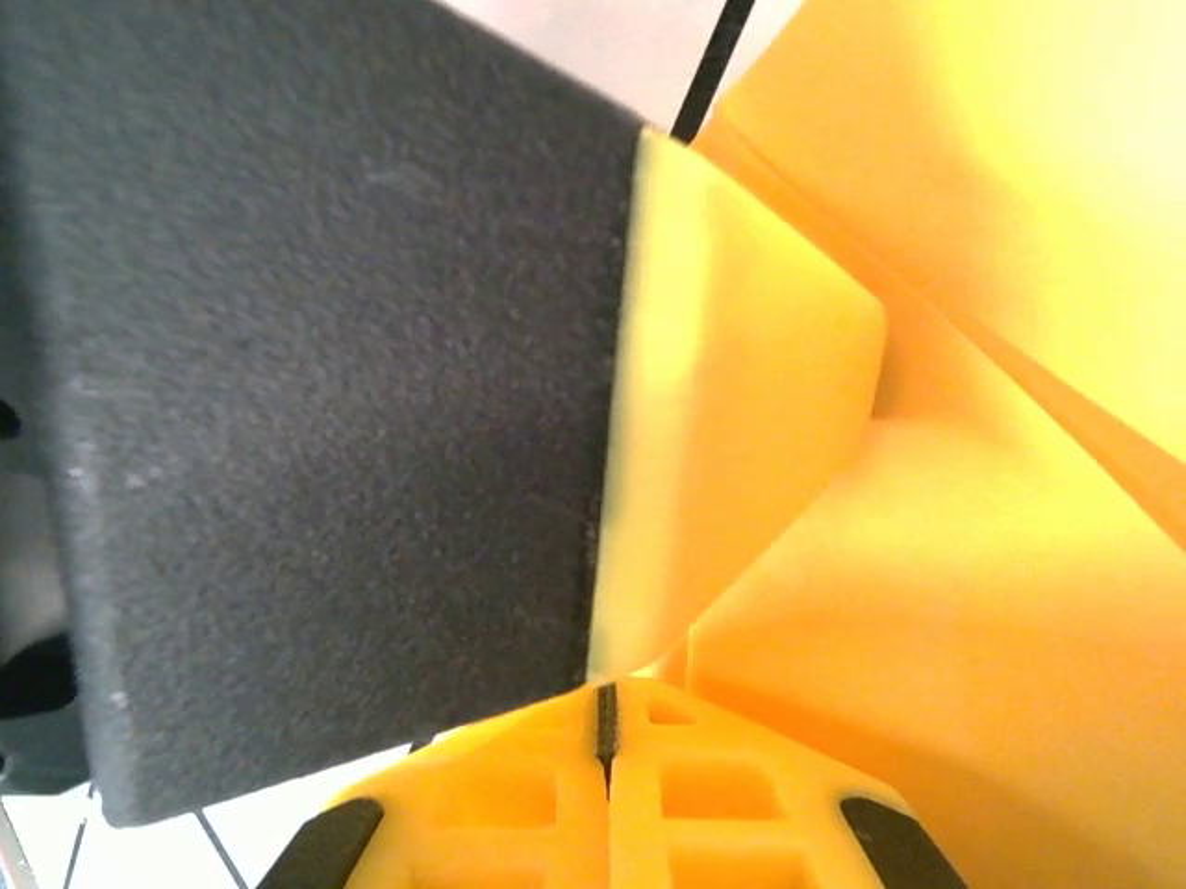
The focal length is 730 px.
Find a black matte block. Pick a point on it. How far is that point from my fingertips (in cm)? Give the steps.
Where the fingertips would meet: pixel (608, 722), depth: about 9.3 cm
Black matte block: pixel (334, 408), depth: about 4.1 cm
Ahead = object depth - fingertip depth = 4.1 - 9.3 = -5.2 cm
Right of the fingertips: about -1.6 cm
Down from the fingertips: about -3.7 cm
Straight-line distance = sqrt(ahead^2 + right^2 + down^2) = sqrt((-5.2)^2 + (-1.6)^2 + (-3.7)^2) = 6.6 cm
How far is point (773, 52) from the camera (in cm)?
8.7
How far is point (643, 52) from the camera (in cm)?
9.7
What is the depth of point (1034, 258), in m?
0.07
